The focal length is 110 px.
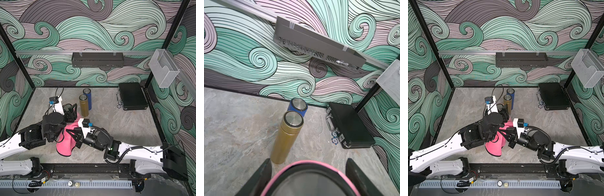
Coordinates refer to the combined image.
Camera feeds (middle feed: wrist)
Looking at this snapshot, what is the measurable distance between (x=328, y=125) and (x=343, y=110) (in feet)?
0.516

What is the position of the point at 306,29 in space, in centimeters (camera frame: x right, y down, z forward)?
(2.0, -27.8, 47.9)

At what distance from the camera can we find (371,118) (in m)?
0.767

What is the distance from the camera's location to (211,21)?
0.469 m

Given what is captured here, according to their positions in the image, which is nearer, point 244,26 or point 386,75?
point 244,26

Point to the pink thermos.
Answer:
[307, 183]

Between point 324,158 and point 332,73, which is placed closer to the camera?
point 324,158

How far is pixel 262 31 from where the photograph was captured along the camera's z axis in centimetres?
51.1

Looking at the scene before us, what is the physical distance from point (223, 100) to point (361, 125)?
0.786 metres

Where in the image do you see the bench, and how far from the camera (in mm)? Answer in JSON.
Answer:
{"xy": [205, 127], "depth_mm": 450}

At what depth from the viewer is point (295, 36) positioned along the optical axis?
1.258 feet

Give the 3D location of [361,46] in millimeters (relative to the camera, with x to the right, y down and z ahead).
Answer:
(326, -263, 584)

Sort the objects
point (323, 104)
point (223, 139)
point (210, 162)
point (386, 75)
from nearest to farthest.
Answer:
point (210, 162), point (223, 139), point (386, 75), point (323, 104)

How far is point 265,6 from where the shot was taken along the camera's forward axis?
44.8 cm

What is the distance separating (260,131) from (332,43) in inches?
20.28

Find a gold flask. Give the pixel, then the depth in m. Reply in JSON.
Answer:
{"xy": [288, 138], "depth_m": 0.331}

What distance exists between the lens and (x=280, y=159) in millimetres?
407

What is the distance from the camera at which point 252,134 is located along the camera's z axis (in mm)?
485

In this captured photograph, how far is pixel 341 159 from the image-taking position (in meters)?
0.530

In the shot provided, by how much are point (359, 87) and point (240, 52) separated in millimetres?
767
